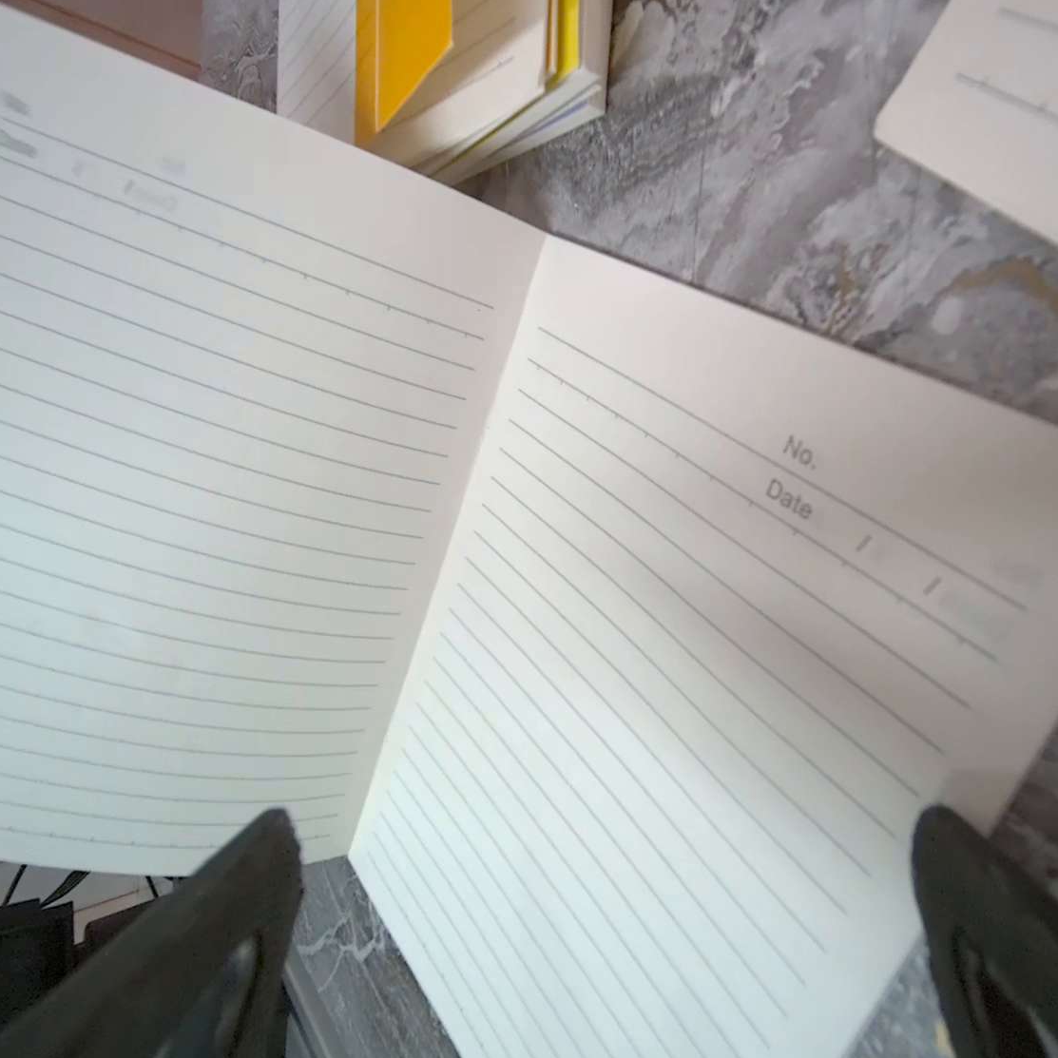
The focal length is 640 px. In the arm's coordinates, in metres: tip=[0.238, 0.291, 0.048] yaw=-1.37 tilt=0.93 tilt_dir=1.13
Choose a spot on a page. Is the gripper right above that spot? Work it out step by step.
Page: pixel (215, 315)
Spot straight below the gripper: (764, 777)
Offset right in the picture ~ -0.104 m
Offset up in the picture ~ 0.090 m
Picture right, in the arm's axes = (cos(yaw), sin(yaw)) = (cos(-1.37), sin(-1.37)) = (0.199, -0.980)
Picture up, in the arm's axes = (-sin(yaw), cos(yaw)) = (0.980, 0.199)
Move = offset right * picture right + offset up * picture up = -0.104 * (0.199, -0.980) + 0.090 * (0.980, 0.199) = (0.068, 0.120) m
Target = tip + move = (0.238, 0.291) + (0.068, 0.120) = (0.306, 0.411) m
Length of the move = sqrt(0.068**2 + 0.120**2) = 0.138 m
Lined up (within 0.02 m)? 0.138 >= 0.02, so no
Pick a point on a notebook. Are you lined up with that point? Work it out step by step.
Notebook: pixel (374, 517)
Spot straight below the gripper: (764, 777)
Offset right in the picture ~ -0.108 m
Offset up in the picture ~ 0.044 m
Picture right, in the arm's axes = (cos(yaw), sin(yaw)) = (cos(-1.37), sin(-1.37)) = (0.199, -0.980)
Picture up, in the arm's axes = (-sin(yaw), cos(yaw)) = (0.980, 0.199)
Move = offset right * picture right + offset up * picture up = -0.108 * (0.199, -0.980) + 0.044 * (0.980, 0.199) = (0.022, 0.115) m
Target = tip + move = (0.238, 0.291) + (0.022, 0.115) = (0.260, 0.406) m
Length of the move = sqrt(0.022**2 + 0.115**2) = 0.117 m
Lined up (within 0.02 m)? 0.117 >= 0.02, so no
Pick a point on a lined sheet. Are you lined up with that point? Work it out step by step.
Lined sheet: pixel (317, 18)
Spot straight below the gripper: (764, 777)
Offset right in the picture ~ -0.135 m
Offset up in the picture ~ 0.189 m
Picture right, in the arm's axes = (cos(yaw), sin(yaw)) = (cos(-1.37), sin(-1.37)) = (0.199, -0.980)
Picture up, in the arm's axes = (-sin(yaw), cos(yaw)) = (0.980, 0.199)
Move = offset right * picture right + offset up * picture up = -0.135 * (0.199, -0.980) + 0.189 * (0.980, 0.199) = (0.158, 0.170) m
Target = tip + move = (0.238, 0.291) + (0.158, 0.170) = (0.396, 0.461) m
Length of the move = sqrt(0.158**2 + 0.170**2) = 0.232 m
Lined up (within 0.02 m)? 0.232 >= 0.02, so no
